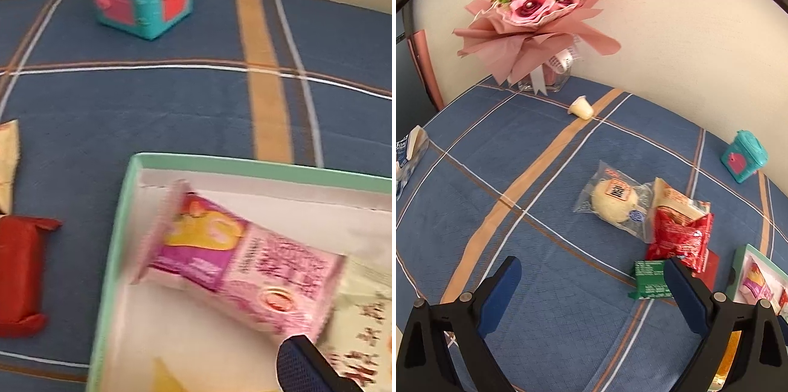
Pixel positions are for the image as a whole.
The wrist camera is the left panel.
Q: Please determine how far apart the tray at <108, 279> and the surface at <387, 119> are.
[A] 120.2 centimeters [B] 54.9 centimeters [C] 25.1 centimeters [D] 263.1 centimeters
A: C
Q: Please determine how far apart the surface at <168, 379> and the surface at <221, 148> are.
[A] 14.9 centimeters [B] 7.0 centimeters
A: A
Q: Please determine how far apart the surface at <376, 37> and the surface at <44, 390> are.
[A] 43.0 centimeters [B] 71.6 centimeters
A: A
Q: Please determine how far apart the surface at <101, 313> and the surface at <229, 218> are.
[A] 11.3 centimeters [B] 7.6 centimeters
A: B
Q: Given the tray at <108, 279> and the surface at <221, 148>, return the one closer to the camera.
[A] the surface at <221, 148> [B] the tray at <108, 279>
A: B
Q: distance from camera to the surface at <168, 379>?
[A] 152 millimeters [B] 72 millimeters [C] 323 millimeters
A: A
